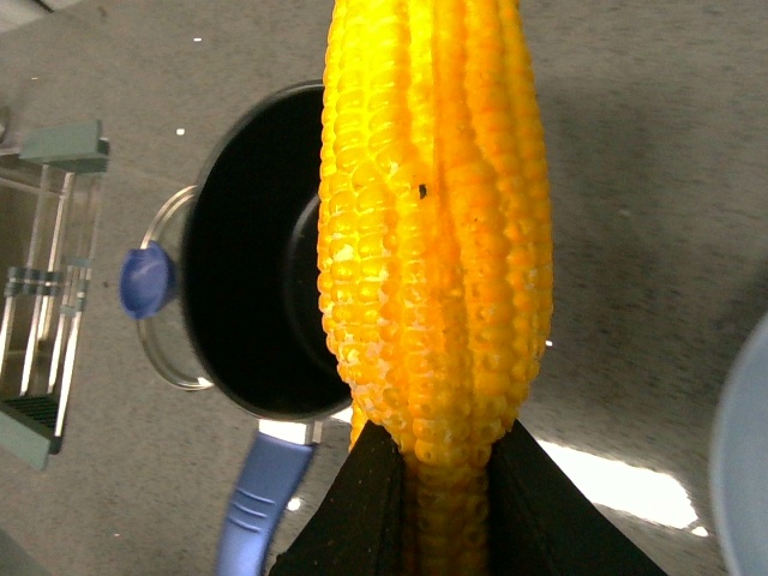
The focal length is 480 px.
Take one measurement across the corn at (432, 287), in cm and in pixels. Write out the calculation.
Physical span ≈ 4.2 cm
Endpoints: (319, 287), (551, 287)
Span in the image = 551 - 319 = 232 px
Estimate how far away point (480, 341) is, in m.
0.078
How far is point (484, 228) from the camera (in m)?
0.078
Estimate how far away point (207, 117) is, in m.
0.421
